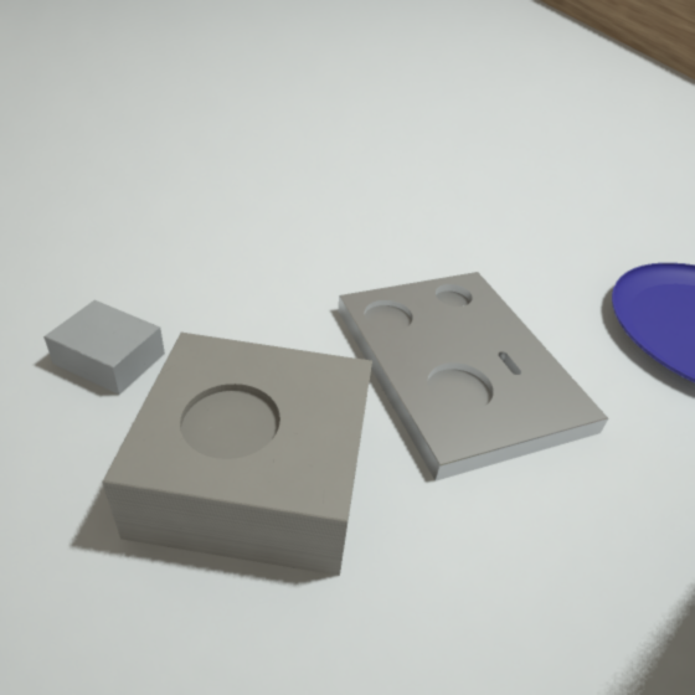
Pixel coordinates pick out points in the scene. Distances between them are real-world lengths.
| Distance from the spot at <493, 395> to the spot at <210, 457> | 6 in |
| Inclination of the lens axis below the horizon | 42 degrees |
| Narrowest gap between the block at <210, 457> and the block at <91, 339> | 1 in |
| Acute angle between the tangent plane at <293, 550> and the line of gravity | 0 degrees |
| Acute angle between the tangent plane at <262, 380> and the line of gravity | 90 degrees |
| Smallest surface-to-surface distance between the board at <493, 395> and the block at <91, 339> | 4 in |
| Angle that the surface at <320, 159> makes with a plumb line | 90 degrees |
